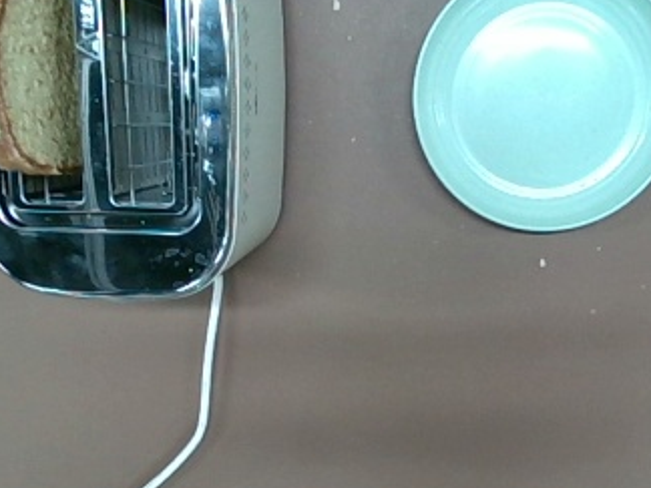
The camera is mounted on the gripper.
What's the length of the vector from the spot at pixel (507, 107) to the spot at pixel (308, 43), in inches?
6.2 in

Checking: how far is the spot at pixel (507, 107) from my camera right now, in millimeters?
589 mm

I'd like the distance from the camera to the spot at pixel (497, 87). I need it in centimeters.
58.8 cm

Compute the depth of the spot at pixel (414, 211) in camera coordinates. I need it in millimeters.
616 mm

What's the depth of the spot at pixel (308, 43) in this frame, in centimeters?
60.6 cm

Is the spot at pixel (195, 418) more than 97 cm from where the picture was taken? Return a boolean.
False

